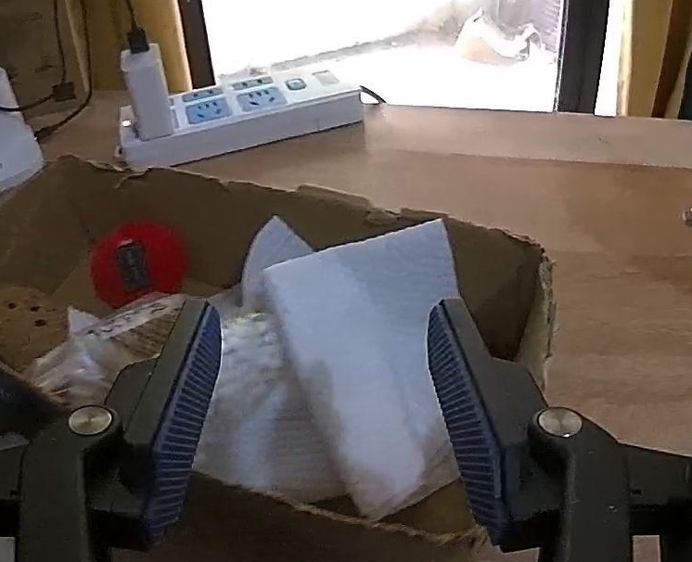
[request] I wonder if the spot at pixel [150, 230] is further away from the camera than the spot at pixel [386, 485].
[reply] Yes.
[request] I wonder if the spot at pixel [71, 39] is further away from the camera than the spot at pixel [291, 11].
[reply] No.
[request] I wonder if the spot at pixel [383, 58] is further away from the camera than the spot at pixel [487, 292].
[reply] Yes.
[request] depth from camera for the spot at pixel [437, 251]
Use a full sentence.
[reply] The spot at pixel [437, 251] has a depth from the camera of 232 millimeters.
